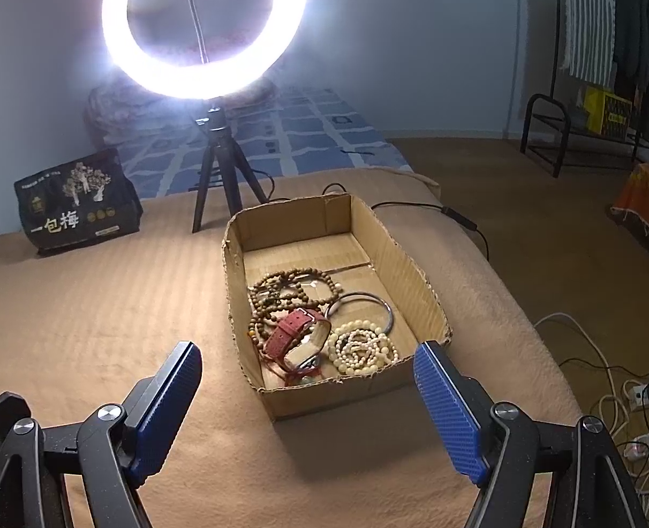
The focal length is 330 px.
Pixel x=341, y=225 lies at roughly 456mm from the camera.
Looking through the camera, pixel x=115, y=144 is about 986mm away.
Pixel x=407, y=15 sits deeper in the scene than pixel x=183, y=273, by 865mm.
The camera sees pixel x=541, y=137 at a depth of 1744mm.
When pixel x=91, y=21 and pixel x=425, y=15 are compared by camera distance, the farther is pixel x=425, y=15.
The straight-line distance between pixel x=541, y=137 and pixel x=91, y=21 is 2547mm.
